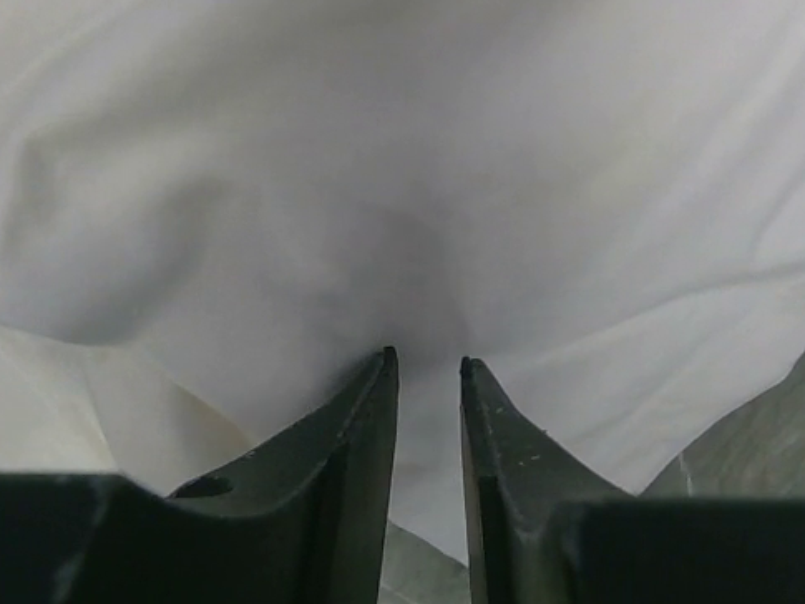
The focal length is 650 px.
**does the gripper need to shift left to line up with the white cloth near column 606, row 143
True or false?**
False

**How deep is the white cloth near column 606, row 143 relative to the fingertips, in the gripper's pointing direction, in centimeters?**
3.9

